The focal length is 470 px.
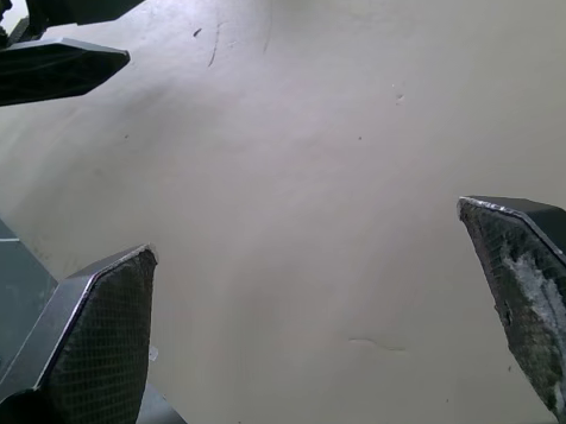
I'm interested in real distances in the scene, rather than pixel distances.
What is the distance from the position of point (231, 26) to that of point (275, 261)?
15.0 centimetres

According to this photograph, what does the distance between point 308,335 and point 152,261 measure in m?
0.062

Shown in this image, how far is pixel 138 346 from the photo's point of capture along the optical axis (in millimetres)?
86

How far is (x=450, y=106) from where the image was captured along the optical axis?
0.175 meters

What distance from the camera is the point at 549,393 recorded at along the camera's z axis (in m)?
0.072

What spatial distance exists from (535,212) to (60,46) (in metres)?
0.216

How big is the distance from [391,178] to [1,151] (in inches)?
9.06

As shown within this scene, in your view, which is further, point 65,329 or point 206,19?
point 206,19

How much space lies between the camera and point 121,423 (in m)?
0.073

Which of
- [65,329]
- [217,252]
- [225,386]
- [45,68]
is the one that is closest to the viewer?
[65,329]

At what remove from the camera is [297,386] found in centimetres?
13.8

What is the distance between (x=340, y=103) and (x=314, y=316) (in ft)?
0.302

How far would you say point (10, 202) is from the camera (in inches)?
9.57

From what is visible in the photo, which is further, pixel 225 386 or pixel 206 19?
pixel 206 19

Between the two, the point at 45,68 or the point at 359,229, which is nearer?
the point at 359,229

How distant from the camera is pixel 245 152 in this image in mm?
201

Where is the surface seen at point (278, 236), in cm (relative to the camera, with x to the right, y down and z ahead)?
(-0.2, 0.9, 17.0)

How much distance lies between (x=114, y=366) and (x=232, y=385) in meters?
0.077

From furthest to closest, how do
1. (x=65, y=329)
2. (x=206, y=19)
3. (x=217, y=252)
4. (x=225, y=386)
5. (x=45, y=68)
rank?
(x=206, y=19) > (x=45, y=68) > (x=217, y=252) > (x=225, y=386) > (x=65, y=329)

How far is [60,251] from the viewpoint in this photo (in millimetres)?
211

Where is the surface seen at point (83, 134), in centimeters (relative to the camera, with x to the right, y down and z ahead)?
(-10.7, -4.2, 24.9)

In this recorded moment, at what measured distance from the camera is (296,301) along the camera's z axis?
0.153 meters

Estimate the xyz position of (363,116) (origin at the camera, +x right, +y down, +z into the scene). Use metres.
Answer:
(0.032, -0.038, 0.187)
